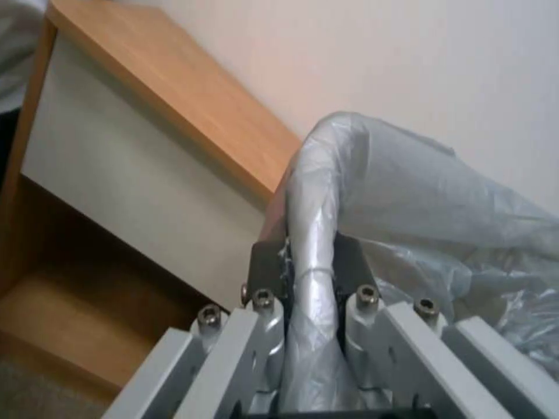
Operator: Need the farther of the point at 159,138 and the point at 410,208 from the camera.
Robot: point at 159,138
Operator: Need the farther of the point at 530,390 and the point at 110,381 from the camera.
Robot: point at 110,381
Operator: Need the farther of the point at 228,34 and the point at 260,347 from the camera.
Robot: point at 228,34
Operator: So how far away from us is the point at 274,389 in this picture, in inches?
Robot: 3.9
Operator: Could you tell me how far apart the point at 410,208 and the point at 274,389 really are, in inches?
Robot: 5.1
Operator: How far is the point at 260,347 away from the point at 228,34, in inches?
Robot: 23.7
